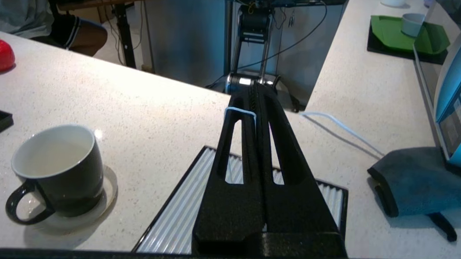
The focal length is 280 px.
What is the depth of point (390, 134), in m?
0.51
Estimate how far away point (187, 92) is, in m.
0.61
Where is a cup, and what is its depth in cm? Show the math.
Position in the image: (56, 162)
Opposite edges: (43, 130), (59, 214)
Span in the image = sqrt((59 - 43)**2 + (214 - 130)**2) = 86 px
Physical span ~ 10.8 cm
Distance from the camera = focal length * physical span / span in the image = 280 * 10.8 / 86 = 35.2 cm
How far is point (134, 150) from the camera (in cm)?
47.1
